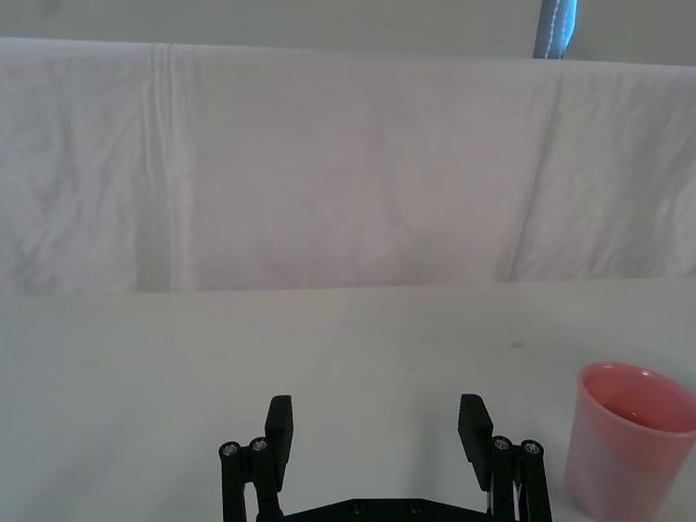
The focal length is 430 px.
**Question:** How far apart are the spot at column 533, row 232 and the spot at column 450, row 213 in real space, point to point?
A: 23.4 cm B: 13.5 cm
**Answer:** B

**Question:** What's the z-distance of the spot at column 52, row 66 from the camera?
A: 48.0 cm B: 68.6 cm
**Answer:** A

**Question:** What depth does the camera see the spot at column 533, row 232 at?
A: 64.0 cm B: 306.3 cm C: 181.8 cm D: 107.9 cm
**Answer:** A

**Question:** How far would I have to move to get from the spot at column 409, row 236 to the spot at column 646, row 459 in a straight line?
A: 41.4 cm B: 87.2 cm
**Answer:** A

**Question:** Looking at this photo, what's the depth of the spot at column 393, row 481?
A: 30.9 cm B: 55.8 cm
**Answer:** A

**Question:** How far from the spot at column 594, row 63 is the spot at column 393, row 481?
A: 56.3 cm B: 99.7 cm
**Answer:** A

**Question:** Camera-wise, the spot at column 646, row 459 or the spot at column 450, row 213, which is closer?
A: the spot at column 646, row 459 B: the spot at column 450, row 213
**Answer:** A

